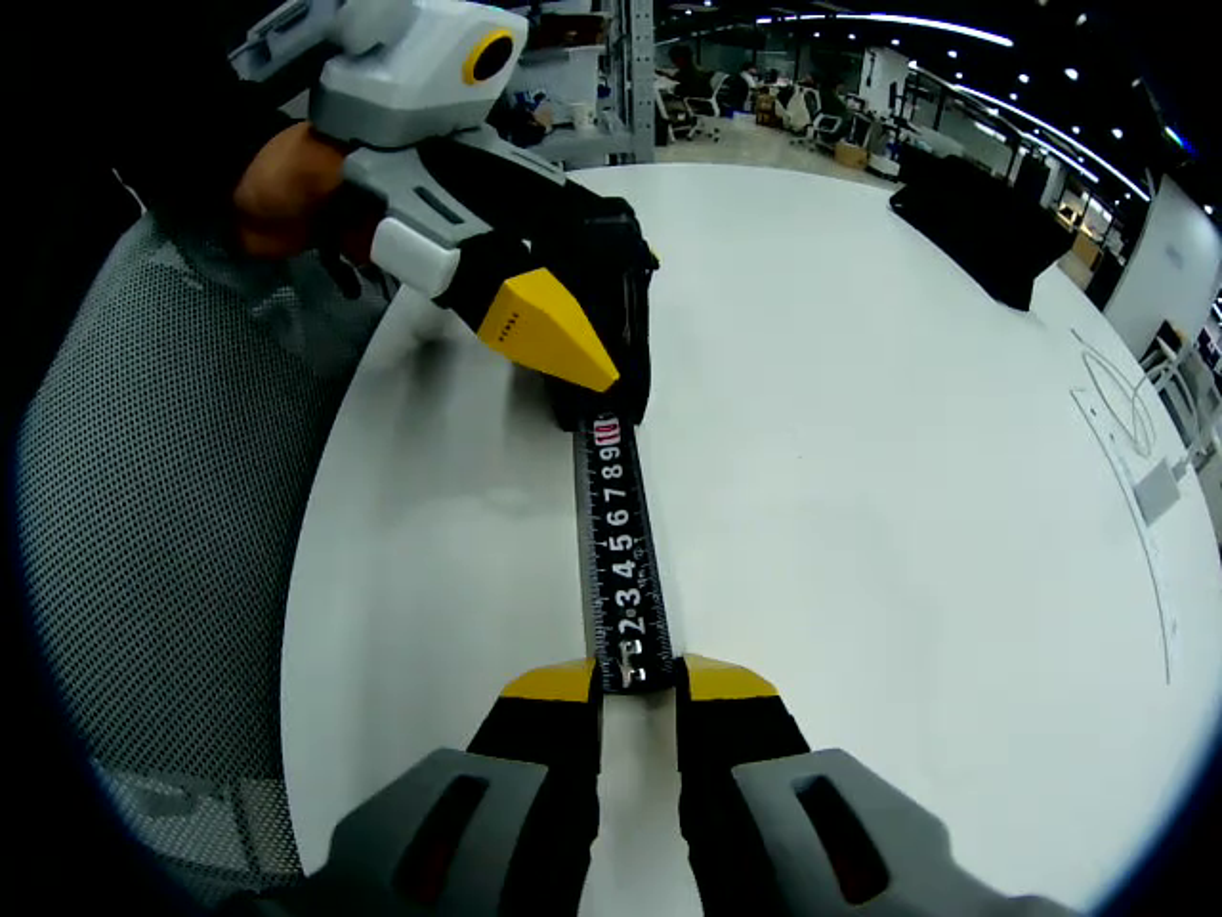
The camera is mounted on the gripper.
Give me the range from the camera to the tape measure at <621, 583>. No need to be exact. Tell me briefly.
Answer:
It's 128 millimeters away.
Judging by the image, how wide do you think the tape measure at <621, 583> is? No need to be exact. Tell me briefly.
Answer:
About 24 millimeters.
